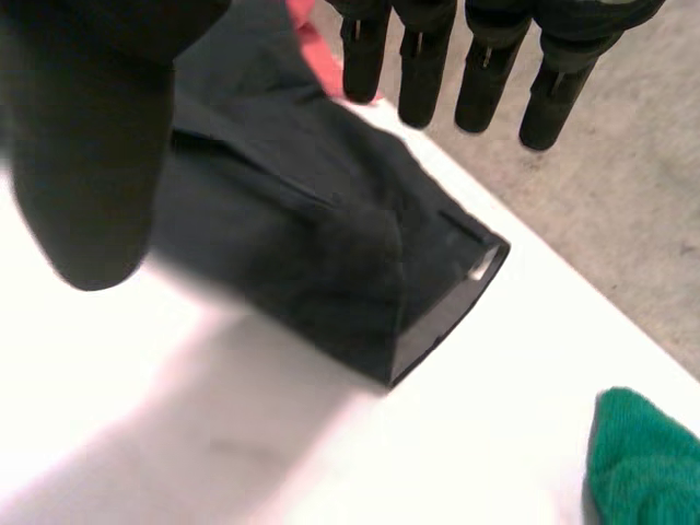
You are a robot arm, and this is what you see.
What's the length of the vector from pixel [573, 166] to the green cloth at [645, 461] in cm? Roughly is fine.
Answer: 36 cm
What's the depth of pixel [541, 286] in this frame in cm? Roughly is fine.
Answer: 48 cm
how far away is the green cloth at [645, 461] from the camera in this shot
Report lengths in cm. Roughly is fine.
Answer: 30 cm
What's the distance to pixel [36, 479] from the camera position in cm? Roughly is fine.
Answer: 17 cm
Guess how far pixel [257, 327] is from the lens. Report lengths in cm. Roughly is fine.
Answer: 25 cm
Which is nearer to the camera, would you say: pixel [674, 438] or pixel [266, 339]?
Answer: Pixel [266, 339]
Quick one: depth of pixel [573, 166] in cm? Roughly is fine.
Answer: 54 cm
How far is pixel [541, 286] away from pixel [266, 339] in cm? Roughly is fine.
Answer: 35 cm
